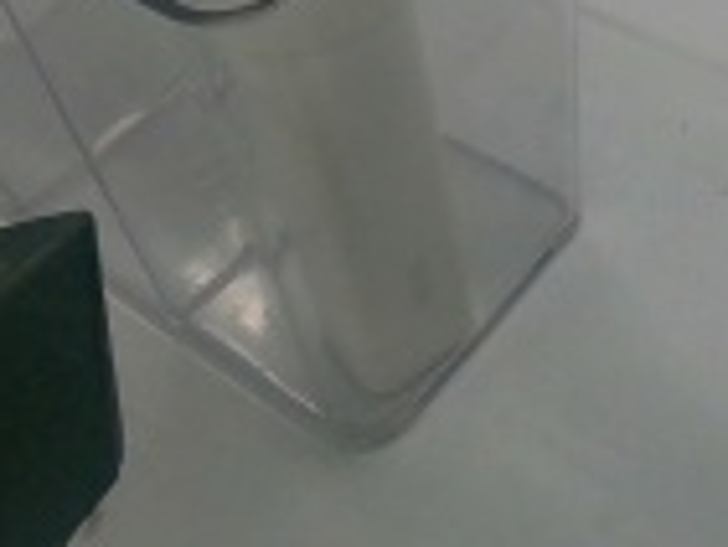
Please report the distance between the lens and pixel (43,12). Approx. 5.1in.
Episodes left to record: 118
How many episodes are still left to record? 118 episodes
distance from camera to the white cylinder at (296,54)? Approx. 4.4in.
What margin of depth does pixel (508,281) have over pixel (126,74)? Approx. 2.1in.
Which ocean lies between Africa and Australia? The Indian Ocean lies between Africa and Australia.
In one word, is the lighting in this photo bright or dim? Dim
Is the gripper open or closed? Can't tell from this view
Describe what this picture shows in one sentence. A blurry close-up shows a clear plastic container with a pale upright object in it, standing on a light surface, with a dark angular shape at the left edge.
